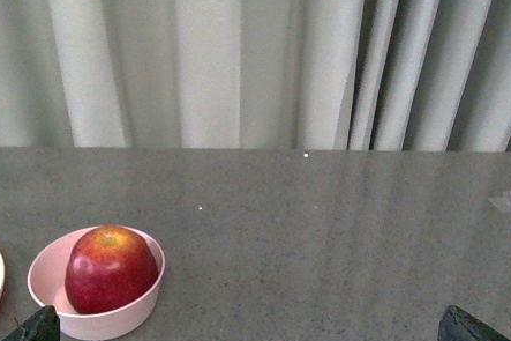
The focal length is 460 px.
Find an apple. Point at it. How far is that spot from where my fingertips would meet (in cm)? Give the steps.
Where the fingertips would meet: pixel (247, 319), depth ≈ 10.0 cm
Apple: pixel (112, 267), depth ≈ 37.8 cm
Forward = object depth - fingertip depth = 37.8 - 10.0 = 27.8 cm
Right of the fingertips ≈ -8.9 cm
Down from the fingertips ≈ 2.0 cm
Distance = sqrt(forward^2 + right^2 + down^2) = sqrt(27.8^2 + (-8.9)^2 + 2.0^2) = 29.3 cm
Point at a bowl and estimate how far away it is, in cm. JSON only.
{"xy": [45, 279], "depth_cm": 41.6}
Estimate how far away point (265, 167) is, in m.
0.68
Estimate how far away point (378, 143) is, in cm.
71.1
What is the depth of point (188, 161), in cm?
69.1
